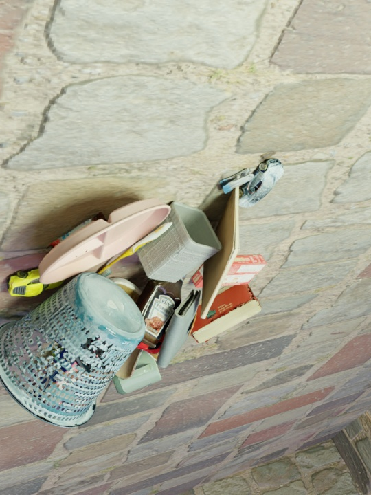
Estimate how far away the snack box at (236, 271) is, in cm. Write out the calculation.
Edge pixels: (191, 277), (266, 264)
Actual size ≈ 15.7 cm
Apparent size = sqrt((266 - 191)^2 + (277 - 264)^2) = 76 px
Focal length ≈ 630 px
Distance from the camera = focal length * actual size / apparent size = 630 * 15.7 / 76 = 130.1 cm
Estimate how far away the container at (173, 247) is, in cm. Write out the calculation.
Edge pixels: (144, 272), (207, 218)
Actual size ≈ 14.2 cm
Apparent size = sqrt((207 - 144)^2 + (272 - 218)^2) = 83 px
Distance from the camera = focal length * actual size / apparent size = 630 * 14.2 / 83 = 107.8 cm
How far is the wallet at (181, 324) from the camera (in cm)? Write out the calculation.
Edge pixels: (195, 289), (161, 368)
Actual size ≈ 16.1 cm
Apparent size = sqrt((195 - 161)^2 + (368 - 289)^2) = 86 px
Distance from the camera = focal length * actual size / apparent size = 630 * 16.1 / 86 = 117.9 cm
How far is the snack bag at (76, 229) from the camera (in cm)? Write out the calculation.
Edge pixels: (47, 246), (105, 215)
Actual size ≈ 10.3 cm
Apparent size = sqrt((105 - 47)^2 + (246 - 215)^2) = 66 px
Distance from the camera = focal length * actual size / apparent size = 630 * 10.3 / 66 = 98.3 cm
